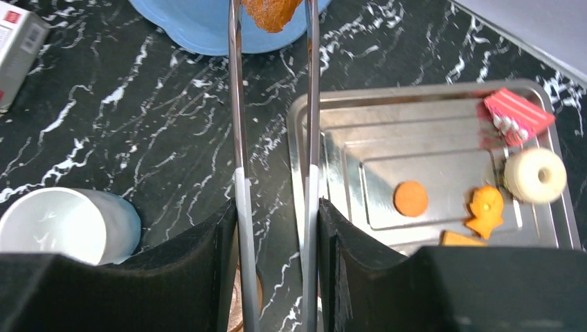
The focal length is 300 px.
**Edge to edge, how wide is the orange-brown pastry near (410, 196)?**
About 1.6 inches

**I'd like the distance from the camera to the white box near (23, 27).**
About 12.7 inches

